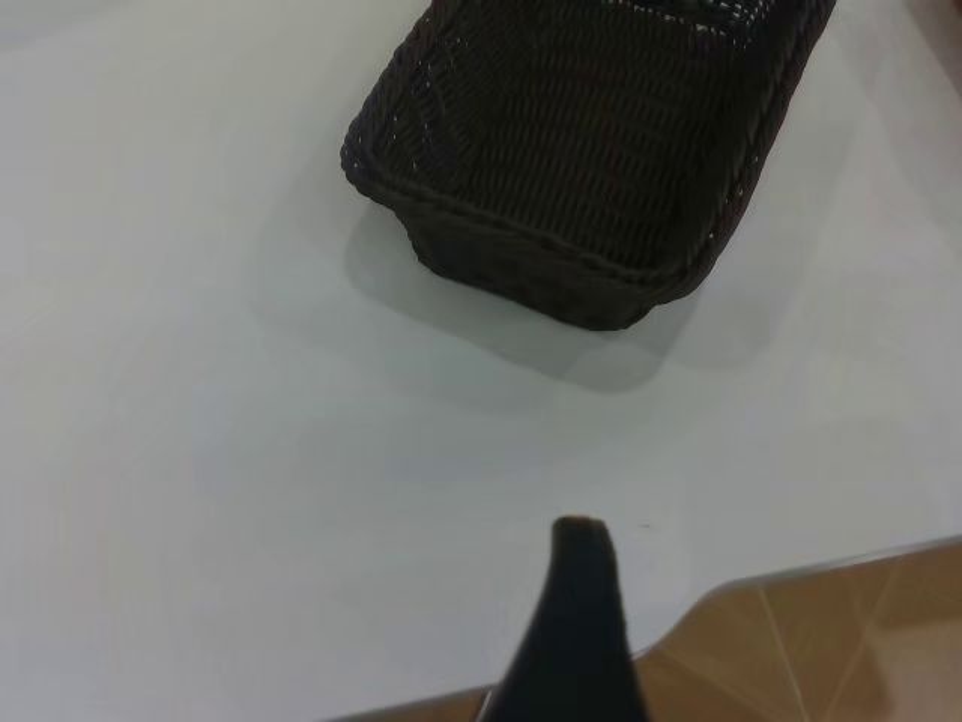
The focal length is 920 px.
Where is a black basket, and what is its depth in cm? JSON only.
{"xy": [588, 149], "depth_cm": 58.9}
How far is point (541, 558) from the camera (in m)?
0.479
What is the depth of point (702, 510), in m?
0.490
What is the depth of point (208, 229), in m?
0.574
